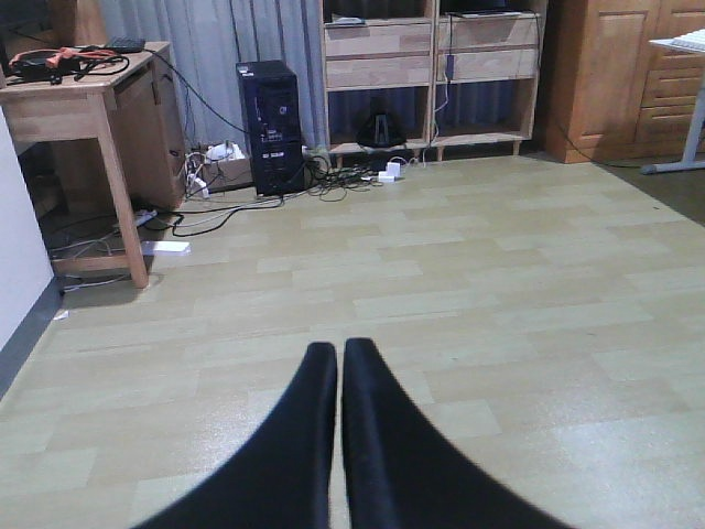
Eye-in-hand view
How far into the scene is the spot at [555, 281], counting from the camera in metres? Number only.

1.95

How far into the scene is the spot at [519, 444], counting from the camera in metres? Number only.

1.23

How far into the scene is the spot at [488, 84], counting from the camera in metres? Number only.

3.12

